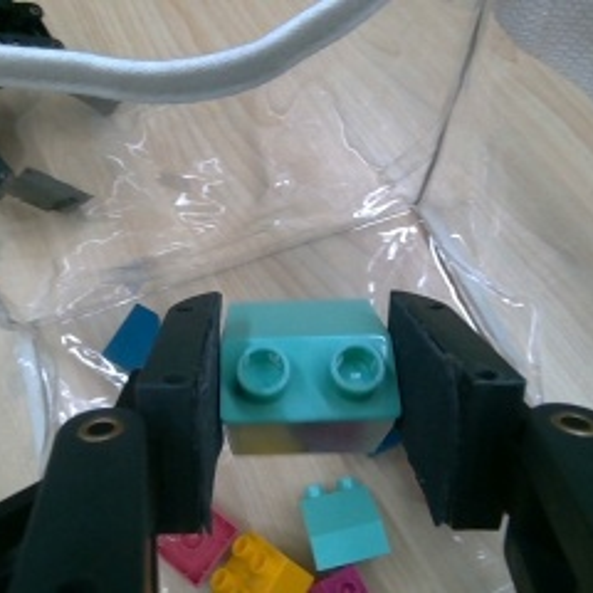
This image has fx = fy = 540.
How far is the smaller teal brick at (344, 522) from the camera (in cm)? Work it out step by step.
Actual size ≈ 3.3 cm
Opposite edges: (308, 531), (382, 513)
Size in pixels = √((382 − 308)² + (531 − 513)²) = 76 px
Depth = focal length × actual size / size in pixels = 540 × 3.3 / 76 = 23.4 cm
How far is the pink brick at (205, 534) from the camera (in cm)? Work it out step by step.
Actual size ≈ 3.1 cm
Opposite edges: (174, 566), (223, 517)
Size in pixels = √((223 − 174)² + (566 − 517)²) = 69 px
Depth = focal length × actual size / size in pixels = 540 × 3.1 / 69 = 24.3 cm
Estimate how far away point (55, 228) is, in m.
0.325
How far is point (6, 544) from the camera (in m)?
0.062
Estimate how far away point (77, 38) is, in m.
0.381
